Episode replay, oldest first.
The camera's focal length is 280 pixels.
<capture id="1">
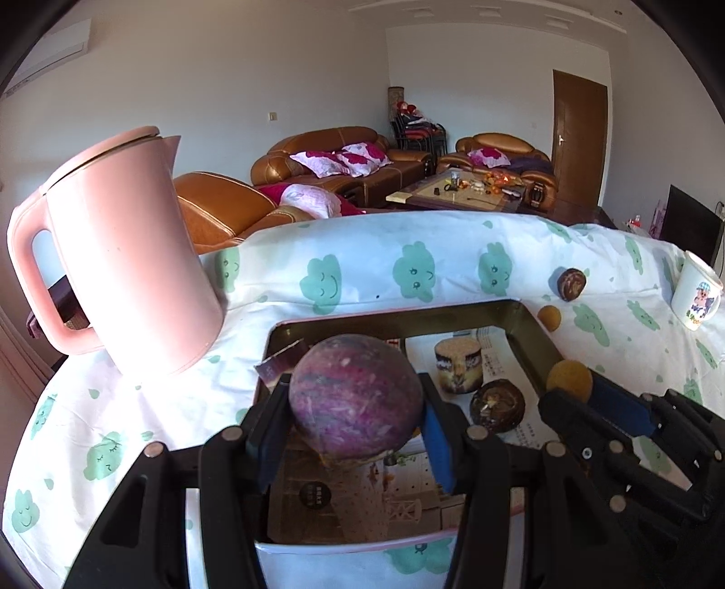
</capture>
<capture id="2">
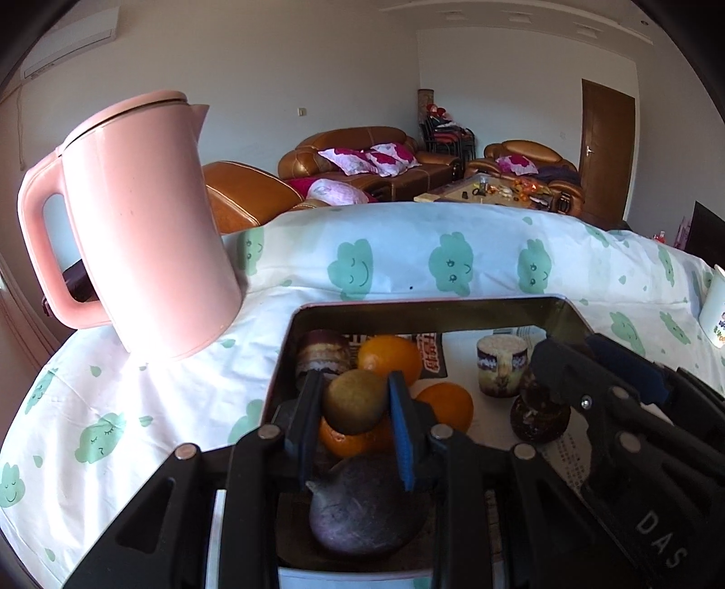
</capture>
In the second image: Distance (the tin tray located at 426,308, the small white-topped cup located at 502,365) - 61 millimeters
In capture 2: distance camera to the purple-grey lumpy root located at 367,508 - 77 millimeters
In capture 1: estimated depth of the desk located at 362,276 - 277 millimeters
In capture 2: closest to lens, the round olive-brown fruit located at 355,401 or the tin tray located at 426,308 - the round olive-brown fruit
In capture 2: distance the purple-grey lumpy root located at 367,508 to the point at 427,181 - 2799 millimeters
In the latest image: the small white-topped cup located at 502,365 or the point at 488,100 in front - the small white-topped cup located at 502,365
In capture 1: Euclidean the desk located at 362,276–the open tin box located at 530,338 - 168 millimeters
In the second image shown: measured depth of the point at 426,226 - 249 millimeters
